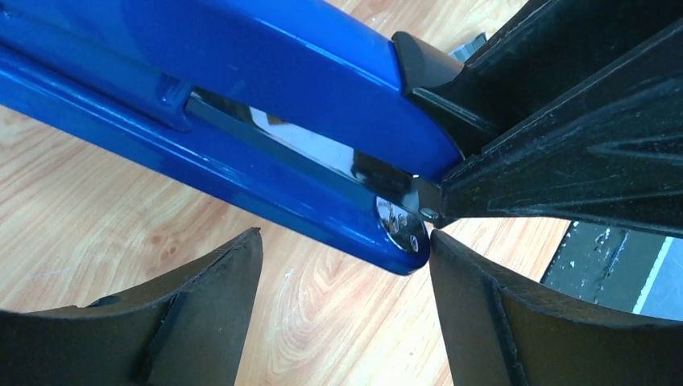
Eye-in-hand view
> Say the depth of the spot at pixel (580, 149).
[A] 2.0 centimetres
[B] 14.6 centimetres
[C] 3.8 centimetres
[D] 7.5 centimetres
D
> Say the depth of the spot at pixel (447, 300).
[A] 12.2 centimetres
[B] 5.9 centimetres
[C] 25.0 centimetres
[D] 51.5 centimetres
A
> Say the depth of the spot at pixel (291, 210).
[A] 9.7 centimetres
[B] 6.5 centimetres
A
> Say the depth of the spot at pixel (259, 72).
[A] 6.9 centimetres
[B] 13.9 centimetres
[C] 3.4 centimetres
A
